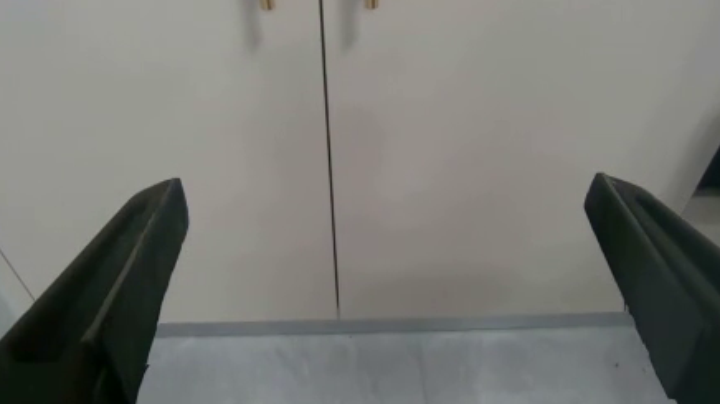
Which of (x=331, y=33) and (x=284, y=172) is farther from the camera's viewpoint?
(x=284, y=172)

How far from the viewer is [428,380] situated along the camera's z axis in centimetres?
75.2

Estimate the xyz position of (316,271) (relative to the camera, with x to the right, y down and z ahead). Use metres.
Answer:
(-0.053, 0.082, 0.638)

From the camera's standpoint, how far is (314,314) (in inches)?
27.42

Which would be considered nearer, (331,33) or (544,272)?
(331,33)

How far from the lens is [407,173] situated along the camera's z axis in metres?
0.54

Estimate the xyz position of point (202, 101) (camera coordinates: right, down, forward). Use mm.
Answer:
(-140, -89, 475)

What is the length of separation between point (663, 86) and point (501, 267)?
266mm

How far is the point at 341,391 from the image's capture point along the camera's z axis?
0.74 metres

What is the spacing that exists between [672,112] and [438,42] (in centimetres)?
24.1

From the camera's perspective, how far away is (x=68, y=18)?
0.42 m

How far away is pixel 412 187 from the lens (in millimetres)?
557

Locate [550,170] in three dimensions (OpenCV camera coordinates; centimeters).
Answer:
(19.3, -3.2, 55.0)

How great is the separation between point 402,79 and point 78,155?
315 mm

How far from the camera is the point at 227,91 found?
1.538 ft

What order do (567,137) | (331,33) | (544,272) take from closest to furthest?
(331,33) < (567,137) < (544,272)

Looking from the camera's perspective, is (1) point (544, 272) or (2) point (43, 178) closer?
(2) point (43, 178)

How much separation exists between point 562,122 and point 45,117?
1.560 feet

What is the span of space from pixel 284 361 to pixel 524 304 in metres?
0.34

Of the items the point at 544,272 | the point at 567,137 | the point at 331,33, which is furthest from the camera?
the point at 544,272

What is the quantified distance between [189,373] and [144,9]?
1.709ft

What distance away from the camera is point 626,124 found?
0.52m

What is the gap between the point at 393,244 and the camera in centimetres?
61.4
